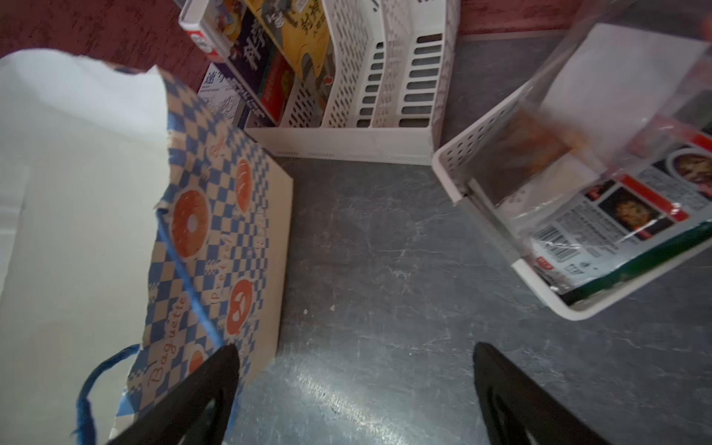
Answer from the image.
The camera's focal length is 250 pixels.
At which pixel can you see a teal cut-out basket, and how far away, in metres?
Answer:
Not in view
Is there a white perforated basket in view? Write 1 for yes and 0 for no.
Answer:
1
